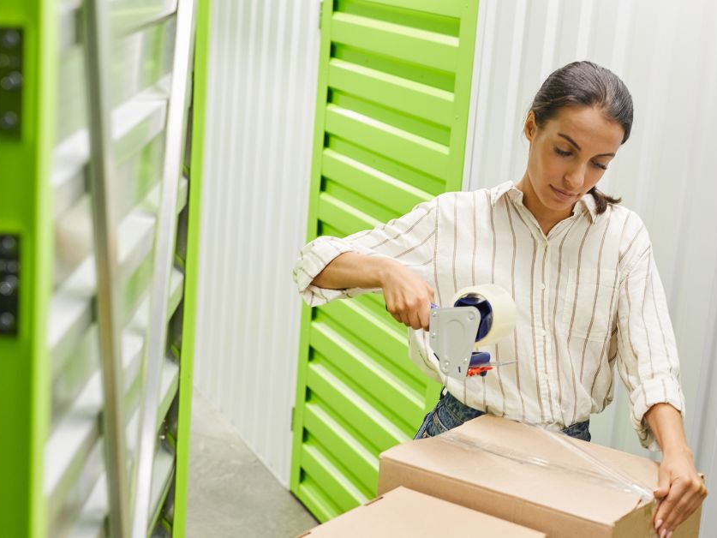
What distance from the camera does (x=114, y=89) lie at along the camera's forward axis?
1575 millimetres

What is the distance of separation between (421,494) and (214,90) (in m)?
3.76

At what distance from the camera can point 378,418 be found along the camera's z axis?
3.99m

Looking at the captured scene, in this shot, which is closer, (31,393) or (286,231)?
(31,393)

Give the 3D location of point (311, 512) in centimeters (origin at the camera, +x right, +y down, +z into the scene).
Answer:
(-21, 106, 455)

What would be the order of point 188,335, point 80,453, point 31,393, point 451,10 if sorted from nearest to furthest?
point 31,393
point 80,453
point 188,335
point 451,10

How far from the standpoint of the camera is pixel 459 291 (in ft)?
7.06

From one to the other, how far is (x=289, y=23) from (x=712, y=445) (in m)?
2.71

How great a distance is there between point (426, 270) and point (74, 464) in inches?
48.8

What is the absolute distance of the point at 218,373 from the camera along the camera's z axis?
5521 millimetres

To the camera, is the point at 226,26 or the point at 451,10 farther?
the point at 226,26

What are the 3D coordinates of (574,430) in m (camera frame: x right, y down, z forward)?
(0.48, 0.36, 2.36)

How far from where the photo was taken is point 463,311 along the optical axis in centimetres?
201

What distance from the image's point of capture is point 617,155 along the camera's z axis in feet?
9.31

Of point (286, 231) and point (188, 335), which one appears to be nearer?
point (188, 335)

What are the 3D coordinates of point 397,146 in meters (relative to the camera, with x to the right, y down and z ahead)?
(0.14, -0.43, 3.72)

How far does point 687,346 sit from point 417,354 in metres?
0.75

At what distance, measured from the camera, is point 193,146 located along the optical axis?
2.35 meters

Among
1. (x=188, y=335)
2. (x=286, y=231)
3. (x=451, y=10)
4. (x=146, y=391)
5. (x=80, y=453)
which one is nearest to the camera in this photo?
(x=80, y=453)

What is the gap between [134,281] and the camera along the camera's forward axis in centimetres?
177

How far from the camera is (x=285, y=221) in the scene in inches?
181

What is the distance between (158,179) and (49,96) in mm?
838

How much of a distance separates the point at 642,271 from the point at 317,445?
2440 millimetres
